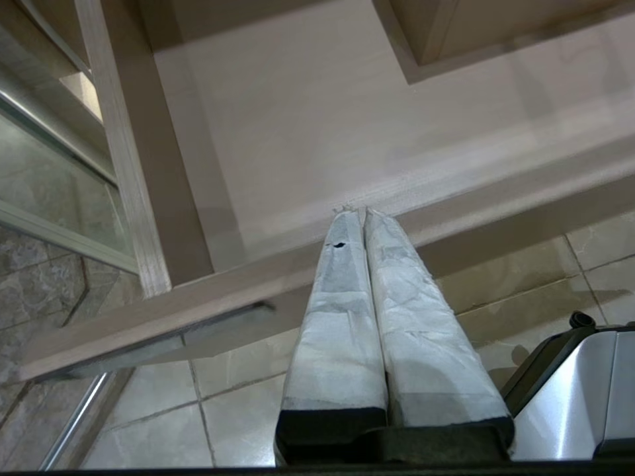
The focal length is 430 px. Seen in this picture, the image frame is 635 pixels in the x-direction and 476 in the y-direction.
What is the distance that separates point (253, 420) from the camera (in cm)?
55.8

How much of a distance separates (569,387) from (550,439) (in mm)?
45

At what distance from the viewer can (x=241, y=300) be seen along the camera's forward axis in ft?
0.552

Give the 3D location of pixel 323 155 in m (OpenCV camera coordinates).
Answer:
(0.005, -0.076, 0.392)

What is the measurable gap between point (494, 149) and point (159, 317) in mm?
336

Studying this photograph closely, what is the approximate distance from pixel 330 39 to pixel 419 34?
0.089 meters

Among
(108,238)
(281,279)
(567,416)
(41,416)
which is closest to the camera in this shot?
(281,279)

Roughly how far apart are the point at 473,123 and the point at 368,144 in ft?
0.335

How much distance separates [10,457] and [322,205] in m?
0.521

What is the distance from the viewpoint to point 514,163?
386 mm

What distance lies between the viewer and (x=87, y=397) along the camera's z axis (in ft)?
1.763

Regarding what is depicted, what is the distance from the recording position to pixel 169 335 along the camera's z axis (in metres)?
0.170

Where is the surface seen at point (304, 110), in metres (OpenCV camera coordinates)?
(-0.013, -0.120, 0.403)

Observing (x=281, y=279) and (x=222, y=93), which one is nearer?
(x=281, y=279)

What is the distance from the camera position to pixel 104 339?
167 mm

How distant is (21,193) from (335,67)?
30.0cm

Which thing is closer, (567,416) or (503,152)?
(567,416)

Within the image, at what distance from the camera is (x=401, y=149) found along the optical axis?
392 millimetres

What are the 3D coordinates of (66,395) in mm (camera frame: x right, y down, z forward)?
(-326, 204, 545)

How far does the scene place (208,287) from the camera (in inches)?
6.72

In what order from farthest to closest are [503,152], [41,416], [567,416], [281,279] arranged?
1. [41,416]
2. [503,152]
3. [567,416]
4. [281,279]

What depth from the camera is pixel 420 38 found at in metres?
0.382
